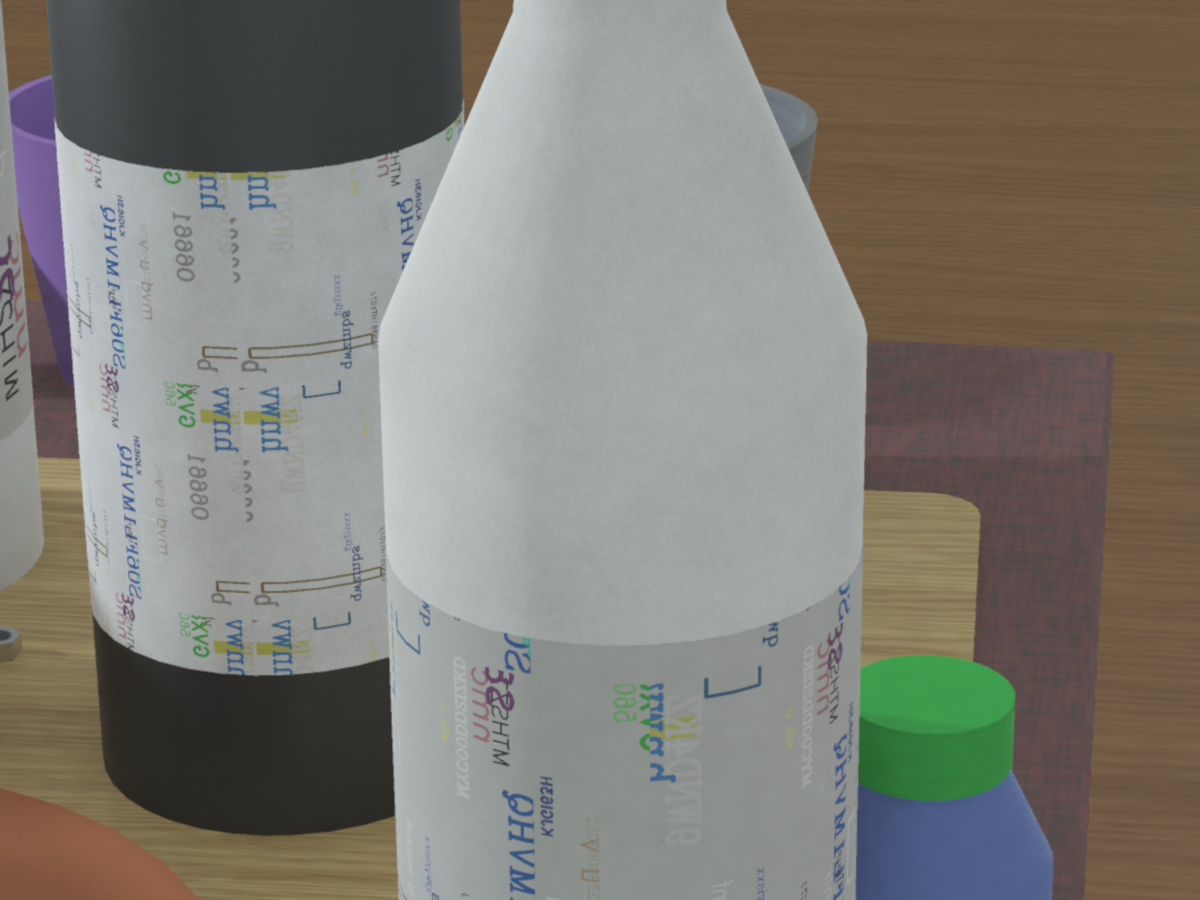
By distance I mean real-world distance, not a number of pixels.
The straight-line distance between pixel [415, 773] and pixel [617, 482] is 70 mm.
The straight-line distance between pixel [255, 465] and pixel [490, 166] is 233 mm.
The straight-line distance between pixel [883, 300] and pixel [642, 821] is 2587 mm.
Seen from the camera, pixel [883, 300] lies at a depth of 3099 mm.
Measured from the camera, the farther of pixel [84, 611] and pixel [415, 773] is pixel [84, 611].
